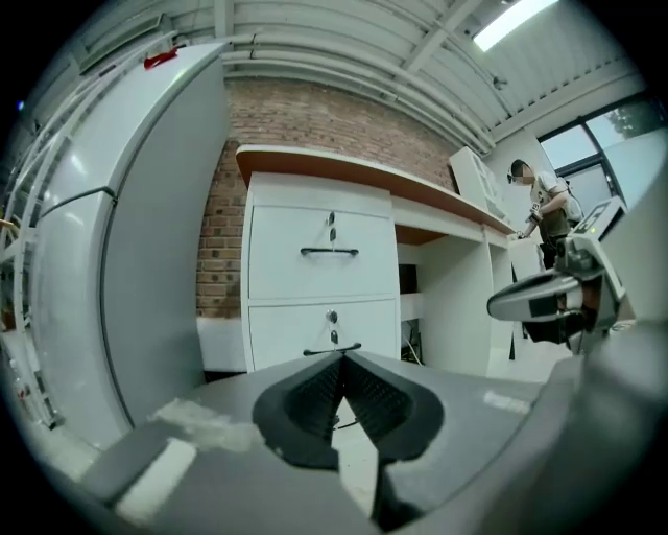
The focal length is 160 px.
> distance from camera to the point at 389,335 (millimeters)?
328
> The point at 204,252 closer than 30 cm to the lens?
No
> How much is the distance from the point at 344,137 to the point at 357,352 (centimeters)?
142.1
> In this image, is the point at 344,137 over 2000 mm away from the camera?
No
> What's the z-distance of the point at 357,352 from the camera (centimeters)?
10.8
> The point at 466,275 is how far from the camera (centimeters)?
61.5
